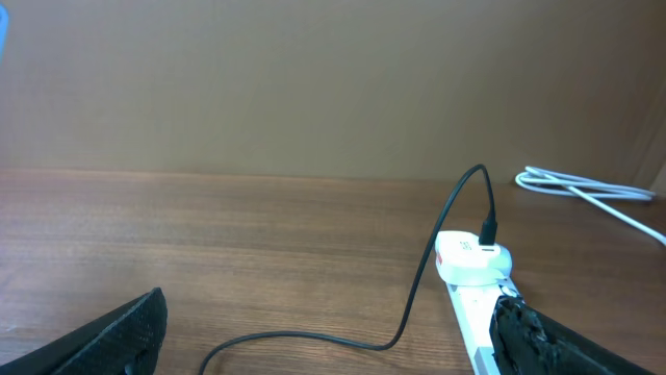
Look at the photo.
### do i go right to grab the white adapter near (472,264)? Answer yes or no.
Yes.

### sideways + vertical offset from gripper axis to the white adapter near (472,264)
Right: 13.9 cm, down: 13.5 cm.

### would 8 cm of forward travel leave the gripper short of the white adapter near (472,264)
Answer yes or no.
Yes.

